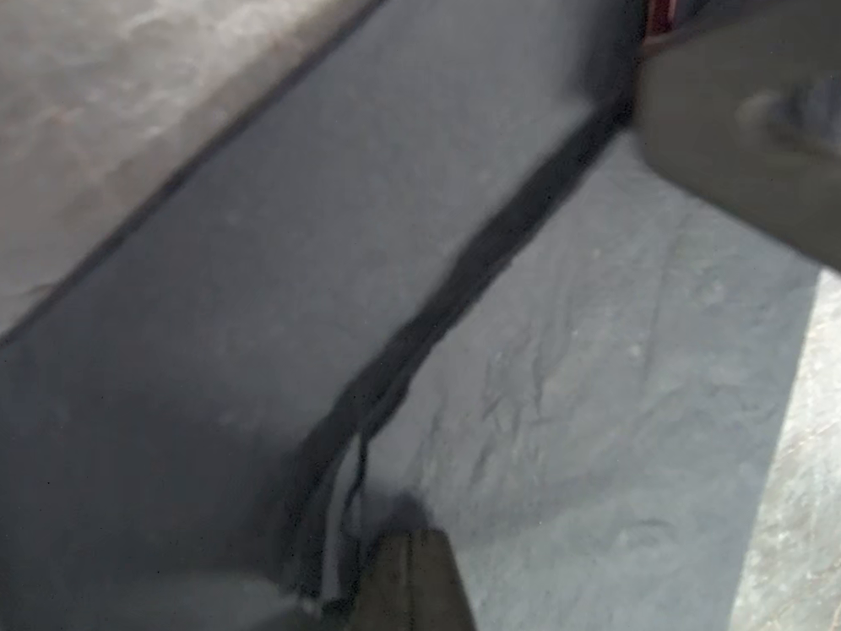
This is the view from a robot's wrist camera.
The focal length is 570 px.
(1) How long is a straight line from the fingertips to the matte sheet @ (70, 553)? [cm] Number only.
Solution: 4.9
